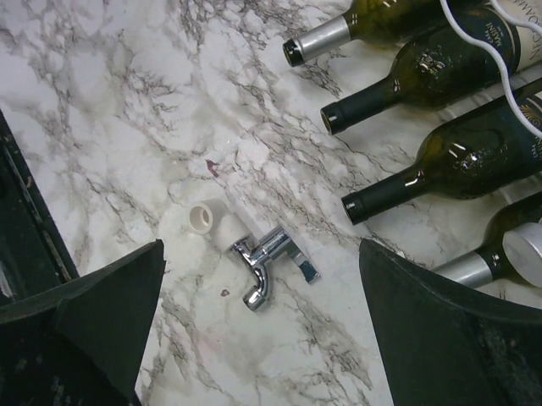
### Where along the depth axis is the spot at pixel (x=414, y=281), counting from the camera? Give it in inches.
~4 in.

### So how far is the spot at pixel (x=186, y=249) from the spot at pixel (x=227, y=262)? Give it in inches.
~2 in.

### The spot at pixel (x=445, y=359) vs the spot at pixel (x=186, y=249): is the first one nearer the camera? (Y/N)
Y.

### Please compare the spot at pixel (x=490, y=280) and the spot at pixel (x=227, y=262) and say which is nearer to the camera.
The spot at pixel (x=490, y=280).

